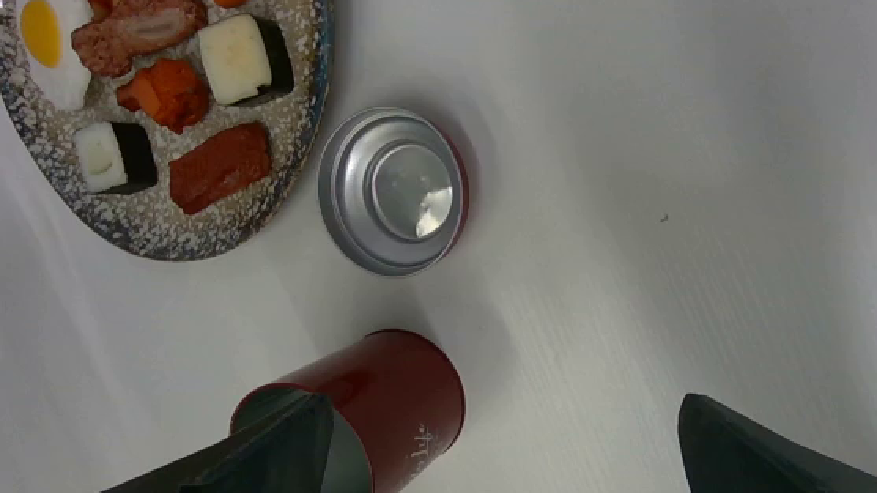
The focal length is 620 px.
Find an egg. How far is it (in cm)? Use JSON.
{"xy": [51, 0], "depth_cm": 36.6}
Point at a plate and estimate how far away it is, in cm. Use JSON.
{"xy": [145, 224], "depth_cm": 40.8}
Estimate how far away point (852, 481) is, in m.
0.090
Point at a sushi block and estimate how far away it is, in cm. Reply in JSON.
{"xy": [243, 51], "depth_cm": 32.7}
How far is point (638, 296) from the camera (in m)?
0.314
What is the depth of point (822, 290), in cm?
28.2
